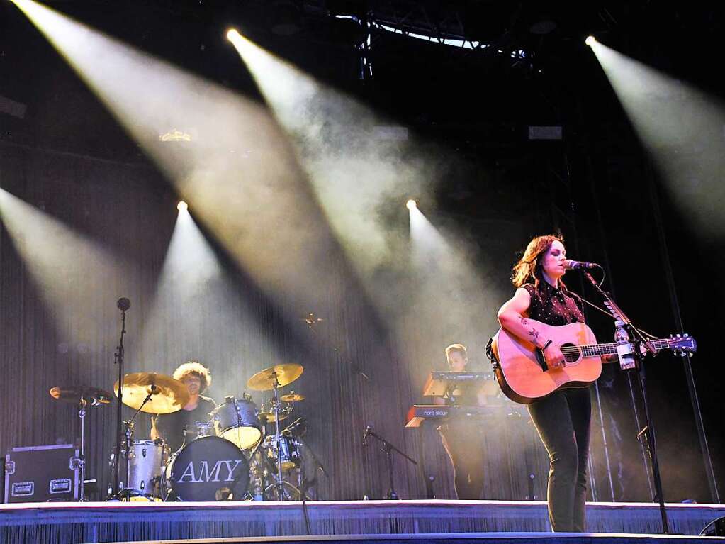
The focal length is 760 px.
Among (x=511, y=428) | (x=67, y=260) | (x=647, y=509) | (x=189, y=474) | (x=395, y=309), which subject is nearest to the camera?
(x=647, y=509)

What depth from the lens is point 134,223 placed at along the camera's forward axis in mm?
9852

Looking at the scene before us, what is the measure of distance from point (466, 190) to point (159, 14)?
183 inches

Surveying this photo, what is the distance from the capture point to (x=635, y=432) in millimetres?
8500

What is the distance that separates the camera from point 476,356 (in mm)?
10680

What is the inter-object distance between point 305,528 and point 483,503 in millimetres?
1191

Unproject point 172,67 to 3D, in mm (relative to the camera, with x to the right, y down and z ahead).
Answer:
(-2154, -2315, 8625)

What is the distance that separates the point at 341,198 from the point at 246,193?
1.31 m

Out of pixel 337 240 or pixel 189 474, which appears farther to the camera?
pixel 337 240

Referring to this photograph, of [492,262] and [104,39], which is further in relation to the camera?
[492,262]

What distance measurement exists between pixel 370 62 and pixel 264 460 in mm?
4630

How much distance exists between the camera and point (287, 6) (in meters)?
7.68

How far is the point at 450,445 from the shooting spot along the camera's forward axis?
6.94 metres

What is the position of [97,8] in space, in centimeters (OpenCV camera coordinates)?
(-277, -275, 795)

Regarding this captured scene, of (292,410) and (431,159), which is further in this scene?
(431,159)

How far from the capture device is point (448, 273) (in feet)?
36.4

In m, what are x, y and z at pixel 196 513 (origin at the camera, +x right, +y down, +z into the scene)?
(-0.97, 1.41, 4.43)

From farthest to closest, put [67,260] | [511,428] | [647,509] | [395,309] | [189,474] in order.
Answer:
1. [395,309]
2. [67,260]
3. [511,428]
4. [189,474]
5. [647,509]

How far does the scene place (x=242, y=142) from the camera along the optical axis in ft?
31.6

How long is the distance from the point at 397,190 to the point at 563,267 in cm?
666

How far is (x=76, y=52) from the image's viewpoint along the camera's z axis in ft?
27.3

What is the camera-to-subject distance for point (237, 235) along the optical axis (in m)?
10.4

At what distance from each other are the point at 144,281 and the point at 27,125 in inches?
92.5
